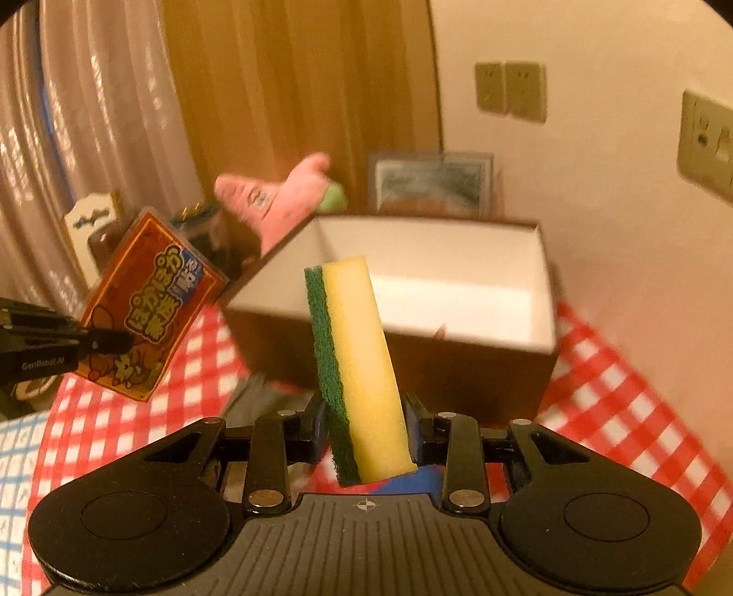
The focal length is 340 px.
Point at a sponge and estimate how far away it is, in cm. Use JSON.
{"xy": [370, 449], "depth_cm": 12.1}
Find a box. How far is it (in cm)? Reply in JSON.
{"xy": [477, 278], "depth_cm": 49.2}
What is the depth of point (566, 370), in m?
0.357
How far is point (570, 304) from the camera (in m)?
0.444
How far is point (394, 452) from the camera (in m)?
0.120
